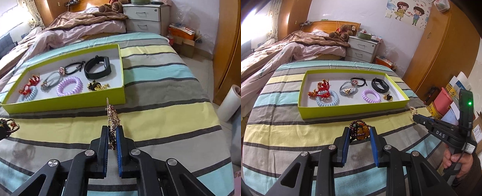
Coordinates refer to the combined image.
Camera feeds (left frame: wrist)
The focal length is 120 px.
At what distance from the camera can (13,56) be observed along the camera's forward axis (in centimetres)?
86.2

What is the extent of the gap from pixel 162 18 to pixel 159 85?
1.104 metres

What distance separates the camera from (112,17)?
39.13 inches

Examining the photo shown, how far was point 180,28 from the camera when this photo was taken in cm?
102.5

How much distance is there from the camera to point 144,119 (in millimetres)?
153

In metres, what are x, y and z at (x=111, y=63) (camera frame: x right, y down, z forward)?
(-0.019, -0.077, 0.253)

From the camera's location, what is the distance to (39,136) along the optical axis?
14.8cm

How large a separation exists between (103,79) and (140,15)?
1076mm

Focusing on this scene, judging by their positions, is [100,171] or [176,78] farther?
[176,78]

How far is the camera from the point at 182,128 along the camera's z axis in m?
0.136

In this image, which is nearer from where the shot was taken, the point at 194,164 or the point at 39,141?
the point at 194,164

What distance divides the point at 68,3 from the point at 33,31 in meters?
1.014

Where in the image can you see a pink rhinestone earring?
(113,119)

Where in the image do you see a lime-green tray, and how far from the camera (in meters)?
(65, 105), 0.168 meters

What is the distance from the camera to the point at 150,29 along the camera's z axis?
100.3 centimetres

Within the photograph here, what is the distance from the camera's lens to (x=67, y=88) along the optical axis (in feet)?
0.693

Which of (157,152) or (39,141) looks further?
(39,141)

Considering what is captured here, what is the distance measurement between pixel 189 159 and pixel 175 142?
0.029 meters

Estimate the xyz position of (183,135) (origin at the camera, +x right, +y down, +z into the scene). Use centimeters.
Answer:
(8.0, 4.6, 12.9)

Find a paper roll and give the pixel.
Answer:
[231, 105]
